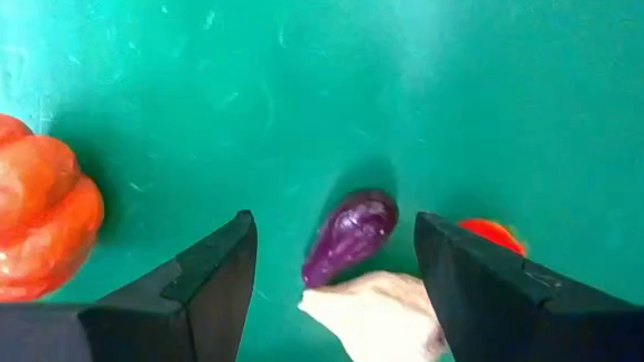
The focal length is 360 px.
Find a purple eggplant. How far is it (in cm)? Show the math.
Position in the image: (354, 232)
Edge pixels: (326, 219), (364, 258)
Apparent size = √((364 - 326)² + (258 - 219)²) = 54 px
True size ≈ 2.3 cm
Distance = focal length · true size / apparent size = 360 · 2.3 / 54 = 15.3 cm
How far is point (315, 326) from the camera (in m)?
0.187
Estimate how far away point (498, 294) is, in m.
0.067
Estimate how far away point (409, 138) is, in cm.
15.6
